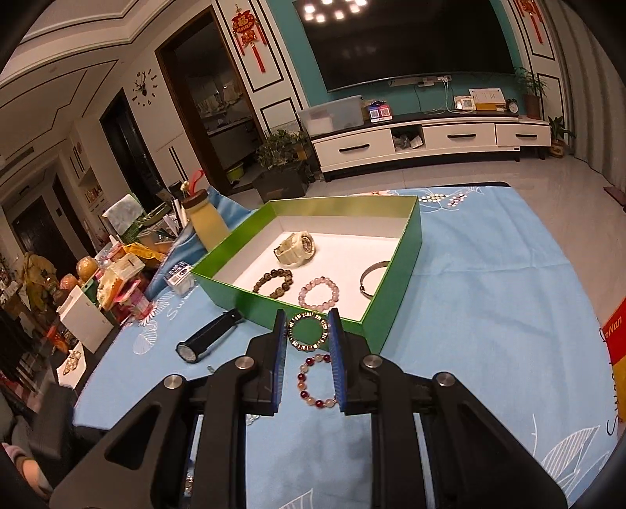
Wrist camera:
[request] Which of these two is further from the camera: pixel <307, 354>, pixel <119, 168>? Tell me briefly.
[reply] Pixel <119, 168> is the farther one.
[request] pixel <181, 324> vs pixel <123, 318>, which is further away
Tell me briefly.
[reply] The farther one is pixel <123, 318>.
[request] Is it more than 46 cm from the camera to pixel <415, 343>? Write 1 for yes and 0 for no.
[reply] 0
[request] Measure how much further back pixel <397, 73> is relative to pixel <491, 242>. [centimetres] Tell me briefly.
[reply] Close to 111.4 cm.
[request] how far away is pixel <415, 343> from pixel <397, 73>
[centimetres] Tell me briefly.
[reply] About 198.5 cm apart.
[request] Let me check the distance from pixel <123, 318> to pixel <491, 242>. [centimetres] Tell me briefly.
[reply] I'd say 72.8 cm.
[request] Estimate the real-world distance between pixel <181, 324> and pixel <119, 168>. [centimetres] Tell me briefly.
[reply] My estimate is 401.7 cm.
